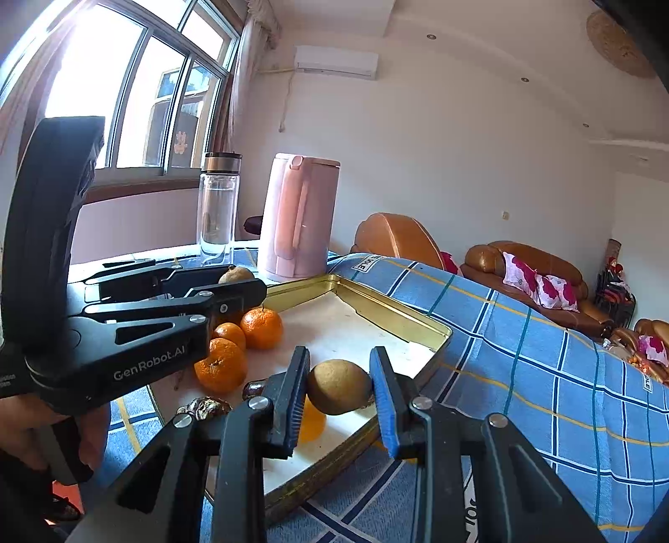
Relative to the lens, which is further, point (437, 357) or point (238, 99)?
point (238, 99)

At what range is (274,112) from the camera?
2038mm

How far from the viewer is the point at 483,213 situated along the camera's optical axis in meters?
2.343

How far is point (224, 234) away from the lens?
0.363 meters

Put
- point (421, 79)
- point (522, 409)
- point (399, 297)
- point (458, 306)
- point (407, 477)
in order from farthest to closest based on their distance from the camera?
point (421, 79)
point (399, 297)
point (458, 306)
point (522, 409)
point (407, 477)

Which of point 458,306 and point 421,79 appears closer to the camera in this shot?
point 458,306

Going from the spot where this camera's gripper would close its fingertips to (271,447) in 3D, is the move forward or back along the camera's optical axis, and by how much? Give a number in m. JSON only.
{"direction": "back", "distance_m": 0.065}

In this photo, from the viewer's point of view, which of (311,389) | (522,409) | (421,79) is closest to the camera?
(311,389)

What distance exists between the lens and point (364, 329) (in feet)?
1.081

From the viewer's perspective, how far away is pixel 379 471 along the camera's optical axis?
0.151 m

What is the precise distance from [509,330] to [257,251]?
1.636 feet

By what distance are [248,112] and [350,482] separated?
2822 mm

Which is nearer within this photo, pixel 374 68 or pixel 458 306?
pixel 458 306

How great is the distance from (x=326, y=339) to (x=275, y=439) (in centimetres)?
23.2

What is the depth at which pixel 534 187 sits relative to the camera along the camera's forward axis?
2163 millimetres

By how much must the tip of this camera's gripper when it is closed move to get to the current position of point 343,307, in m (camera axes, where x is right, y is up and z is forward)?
(0.008, 0.008, 0.241)

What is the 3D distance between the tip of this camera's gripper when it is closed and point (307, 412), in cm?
6.0

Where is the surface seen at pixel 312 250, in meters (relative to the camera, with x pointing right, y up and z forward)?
(-0.044, 0.065, 0.450)

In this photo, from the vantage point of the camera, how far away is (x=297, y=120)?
2081 millimetres

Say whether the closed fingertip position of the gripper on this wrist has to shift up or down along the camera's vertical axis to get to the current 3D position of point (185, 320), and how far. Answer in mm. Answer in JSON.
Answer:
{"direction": "up", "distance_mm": 23}

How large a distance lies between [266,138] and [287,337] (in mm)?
2485

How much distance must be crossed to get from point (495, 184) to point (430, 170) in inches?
30.47

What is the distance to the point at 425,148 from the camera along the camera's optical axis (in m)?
2.147

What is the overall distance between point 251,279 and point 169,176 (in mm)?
1728

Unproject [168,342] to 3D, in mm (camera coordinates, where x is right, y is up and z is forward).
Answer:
(-63, -20, 79)

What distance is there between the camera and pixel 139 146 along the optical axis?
1.069 metres

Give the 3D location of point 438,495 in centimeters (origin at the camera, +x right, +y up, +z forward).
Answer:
(2.3, -4.7, 4.1)
